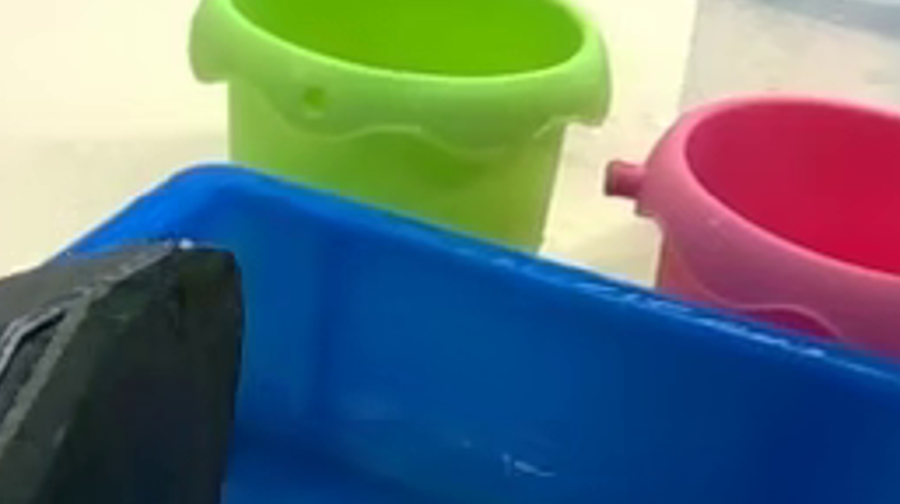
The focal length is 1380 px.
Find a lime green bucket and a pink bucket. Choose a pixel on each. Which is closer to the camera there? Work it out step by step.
Lime green bucket: pixel (397, 82), depth ≈ 34.4 cm
Pink bucket: pixel (863, 225), depth ≈ 39.6 cm
Comparison: 34.4 < 39.6
Closer: lime green bucket
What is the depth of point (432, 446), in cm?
32.5
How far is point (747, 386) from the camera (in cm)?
29.4
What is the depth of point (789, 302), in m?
0.302
